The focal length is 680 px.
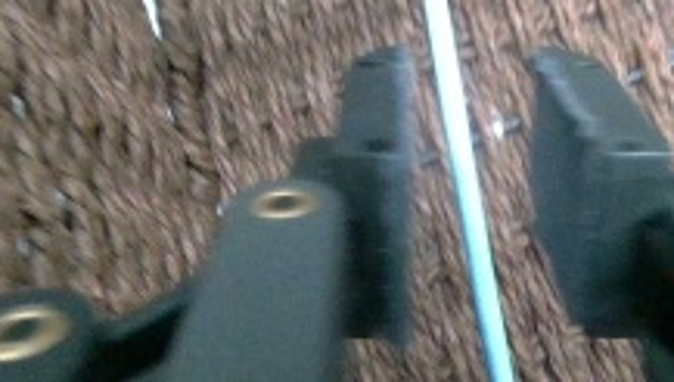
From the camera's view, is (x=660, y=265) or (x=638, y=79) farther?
(x=638, y=79)

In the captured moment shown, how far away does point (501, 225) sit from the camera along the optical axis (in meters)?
0.161

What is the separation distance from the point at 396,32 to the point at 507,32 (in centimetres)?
2.9

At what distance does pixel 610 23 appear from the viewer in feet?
0.534

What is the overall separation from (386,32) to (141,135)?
0.066 m

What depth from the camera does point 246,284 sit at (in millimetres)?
69

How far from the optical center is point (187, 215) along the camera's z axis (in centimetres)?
16.8

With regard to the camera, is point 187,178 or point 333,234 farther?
point 187,178

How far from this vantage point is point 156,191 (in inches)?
6.16

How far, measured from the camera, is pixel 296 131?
0.175m

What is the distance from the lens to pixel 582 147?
83 millimetres

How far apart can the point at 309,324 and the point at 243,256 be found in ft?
0.044

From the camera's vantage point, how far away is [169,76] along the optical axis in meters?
0.180

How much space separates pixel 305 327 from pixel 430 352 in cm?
10.5

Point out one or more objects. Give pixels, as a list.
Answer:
- hanger (451, 150)

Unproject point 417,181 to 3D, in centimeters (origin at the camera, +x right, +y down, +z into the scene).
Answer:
(2.0, -0.2, 16.7)

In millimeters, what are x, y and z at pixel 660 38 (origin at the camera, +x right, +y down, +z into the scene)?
(82, -38, 160)

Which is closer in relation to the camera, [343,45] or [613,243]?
[613,243]
